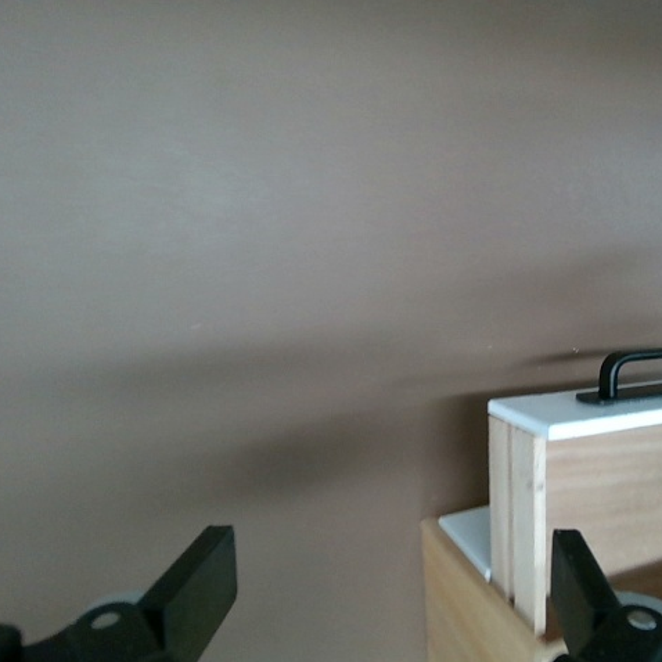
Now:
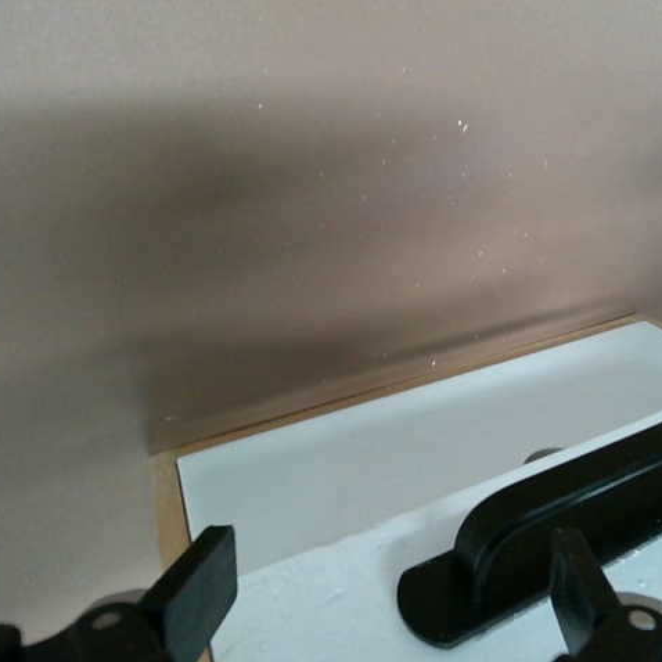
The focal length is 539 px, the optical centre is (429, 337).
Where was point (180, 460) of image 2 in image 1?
[439, 519]
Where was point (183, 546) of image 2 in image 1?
[459, 552]
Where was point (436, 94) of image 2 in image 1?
[563, 342]
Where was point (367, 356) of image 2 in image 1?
hidden
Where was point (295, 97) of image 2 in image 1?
[504, 347]
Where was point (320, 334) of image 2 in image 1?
hidden
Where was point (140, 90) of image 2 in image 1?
[449, 349]
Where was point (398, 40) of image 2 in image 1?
[546, 321]
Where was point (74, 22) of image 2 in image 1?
[433, 327]
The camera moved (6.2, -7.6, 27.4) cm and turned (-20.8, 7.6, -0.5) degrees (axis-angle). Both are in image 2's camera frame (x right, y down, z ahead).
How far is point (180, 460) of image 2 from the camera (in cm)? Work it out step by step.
Match in image 1: (439, 519)
Lens distortion: small
With the camera's turn undone = (439, 519) rotated by (20.8, -7.6, 0.5) degrees = (367, 317)
Disparity in x = 367 - 180 = 187 px
Pixels from centre = 367 - 429 = -62 px
Depth = (focal length · move right - pixels from centre · move ahead) / disparity = (539 · 6.2 - (-62) · 27.4) / 187 = (3341.8 - (-1698.8)) / 187 = 5040.6 / 187 = 27.0 cm
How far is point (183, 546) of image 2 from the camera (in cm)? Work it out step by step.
Match in image 1: (459, 552)
Lens distortion: small
With the camera's turn undone = (459, 552) rotated by (20.8, -7.6, 0.5) degrees = (386, 346)
Disparity in x = 386 - 183 = 203 px
Pixels from centre = 386 - 429 = -43 px
Depth = (focal length · move right - pixels from centre · move ahead) / disparity = (539 · 6.2 - (-43) · 27.4) / 203 = (3341.8 - (-1178.2)) / 203 = 4520 / 203 = 22.3 cm
